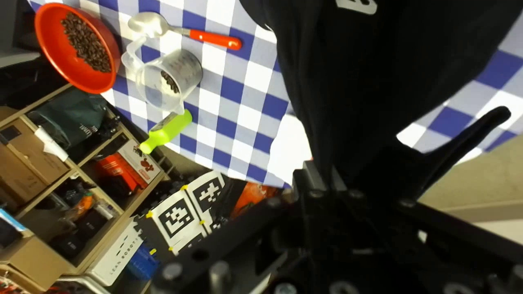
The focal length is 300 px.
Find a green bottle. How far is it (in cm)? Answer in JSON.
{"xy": [167, 129], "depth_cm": 53.4}
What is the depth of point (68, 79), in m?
0.577
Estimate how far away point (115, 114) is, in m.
1.729
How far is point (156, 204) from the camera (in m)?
1.599
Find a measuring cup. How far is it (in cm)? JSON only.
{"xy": [176, 69], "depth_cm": 45.4}
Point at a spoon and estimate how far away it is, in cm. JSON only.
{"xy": [215, 40], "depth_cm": 46.0}
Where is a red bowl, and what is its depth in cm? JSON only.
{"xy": [52, 49], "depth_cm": 55.8}
